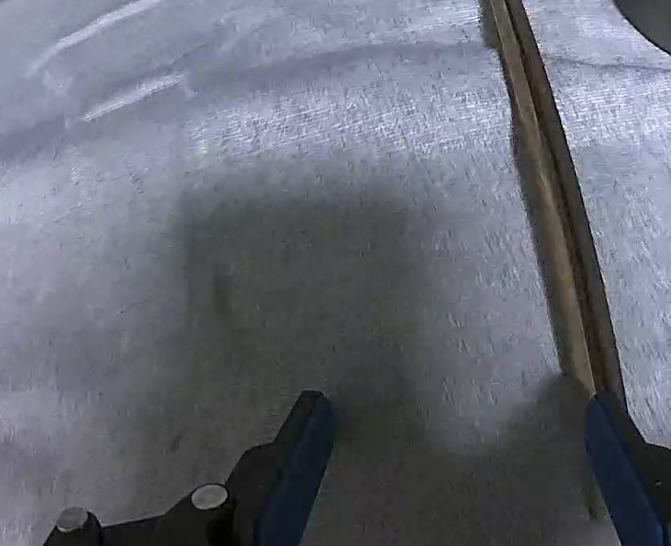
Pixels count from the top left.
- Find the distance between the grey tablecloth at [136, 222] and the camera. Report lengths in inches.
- 6.0in.
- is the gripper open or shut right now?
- it's open, with a wide gap between the two fingers.
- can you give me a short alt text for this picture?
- a gripper with dark blue finger pads over a wrinkled grey surface, with a long thin brown strip on the right.
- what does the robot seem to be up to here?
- it seems to be reaching down toward the surface near a long thin strip, but the exact task isn't clear.
